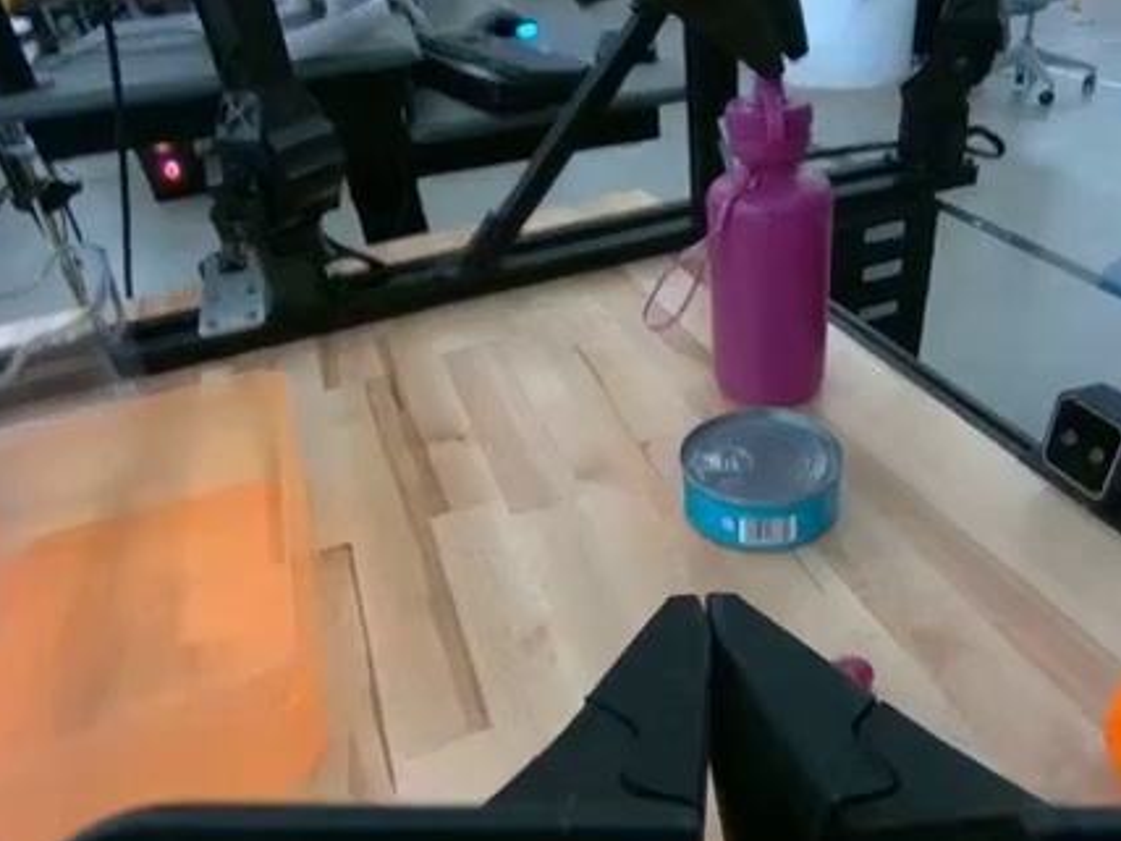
Query: Suppose the image is cut down the middle and the two halves trade places. Would the magenta plastic bottle at (768, 197) then sit in the right-hand half?
Result: no
Query: If this photo were printed and then turned round through a full circle, which side would the can at (763, 454) be on, right or left?
Result: right
Query: Which vertical line of a 3x3 composition grid lies farther from the magenta plastic bottle at (768, 197): left or right?
Result: left
